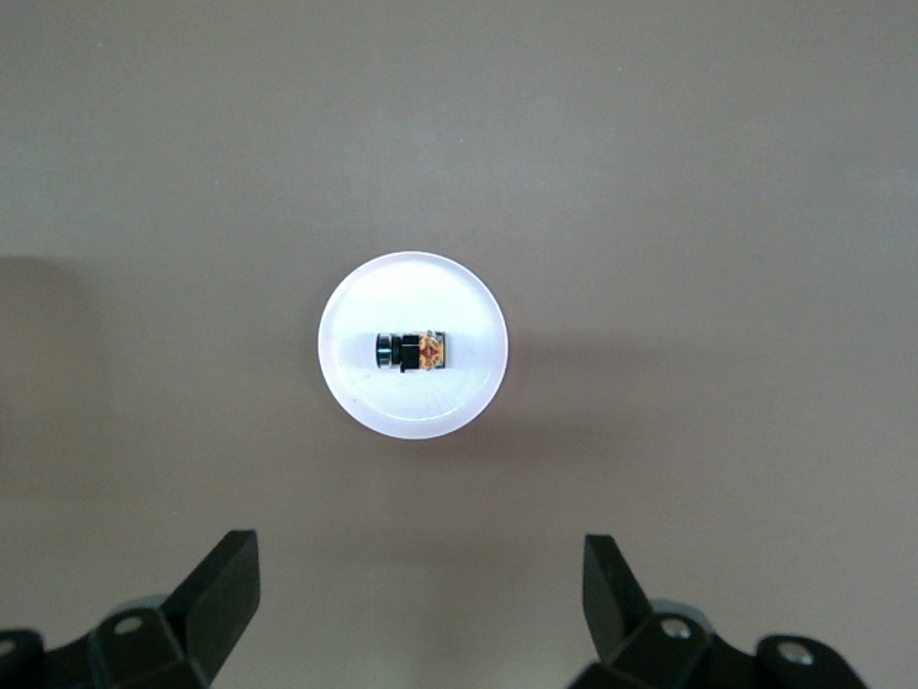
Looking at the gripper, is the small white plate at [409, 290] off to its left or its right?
left
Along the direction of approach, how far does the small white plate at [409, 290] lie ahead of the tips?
387 millimetres
